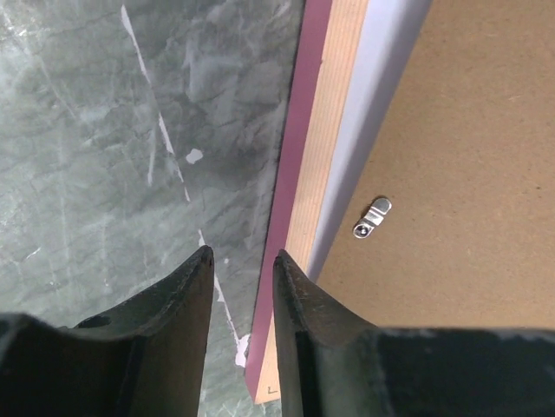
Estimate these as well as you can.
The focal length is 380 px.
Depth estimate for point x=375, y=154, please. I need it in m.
0.172 m
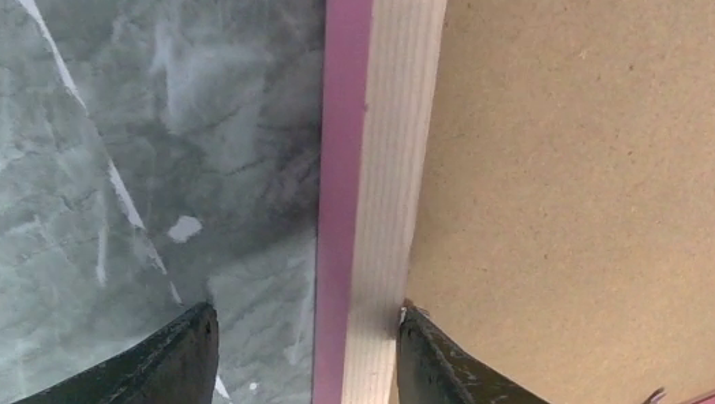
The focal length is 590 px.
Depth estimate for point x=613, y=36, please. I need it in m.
0.155 m
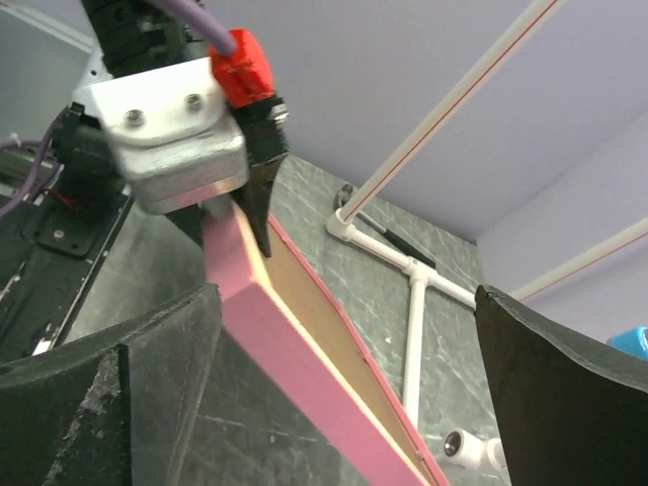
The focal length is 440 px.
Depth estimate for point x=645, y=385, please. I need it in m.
0.064 m
